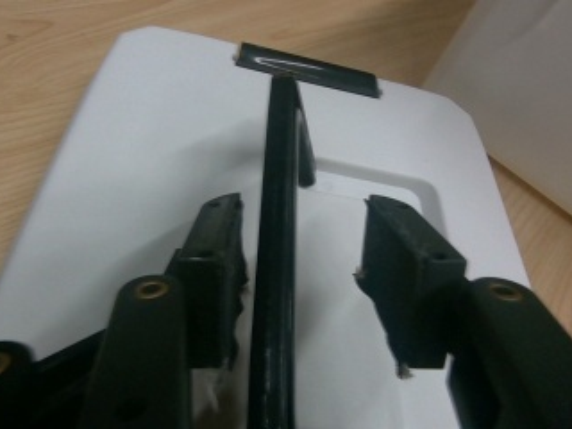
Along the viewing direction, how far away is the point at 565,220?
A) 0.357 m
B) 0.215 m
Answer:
B
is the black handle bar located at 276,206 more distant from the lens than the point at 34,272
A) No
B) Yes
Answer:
A
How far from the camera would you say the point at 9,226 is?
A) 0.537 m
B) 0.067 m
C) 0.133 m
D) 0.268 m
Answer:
C
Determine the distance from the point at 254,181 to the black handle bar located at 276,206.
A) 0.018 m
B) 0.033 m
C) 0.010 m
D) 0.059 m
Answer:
D
